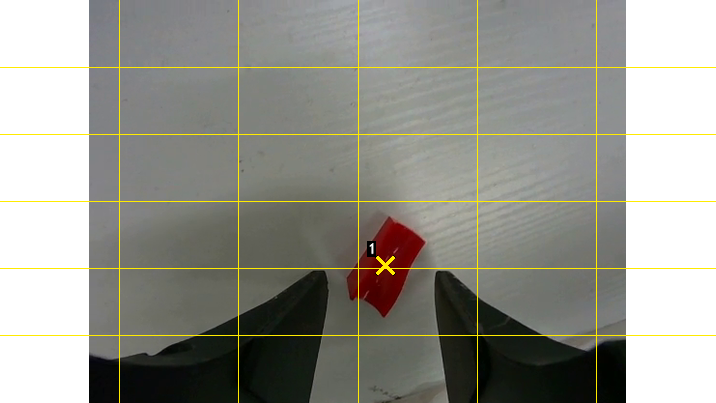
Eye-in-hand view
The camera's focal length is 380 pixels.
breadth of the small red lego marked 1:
2 centimetres
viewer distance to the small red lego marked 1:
15 centimetres
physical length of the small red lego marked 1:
3 centimetres
